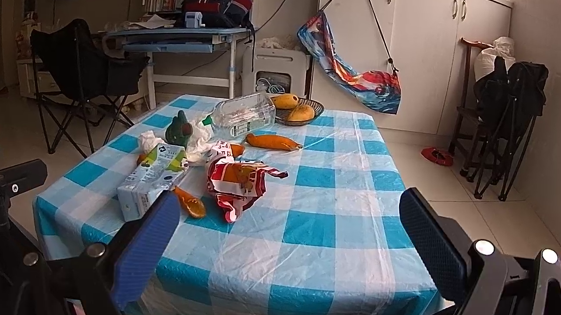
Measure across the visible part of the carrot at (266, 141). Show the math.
Actual size ~ 9.4 cm
Edge pixels: (245, 140), (300, 144)
Size in the image = sqrt((300 - 245)**2 + (144 - 140)**2) = 55 px
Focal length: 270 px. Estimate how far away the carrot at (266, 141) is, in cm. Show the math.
Distance = focal length * actual size / size in the image = 270 * 9.4 / 55 = 46.1 cm
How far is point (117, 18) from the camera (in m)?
1.691
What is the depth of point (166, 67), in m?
1.706
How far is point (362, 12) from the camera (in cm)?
128.3
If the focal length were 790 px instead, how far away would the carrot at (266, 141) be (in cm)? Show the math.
Distance = focal length * actual size / size in the image = 790 * 9.4 / 55 = 135.0 cm
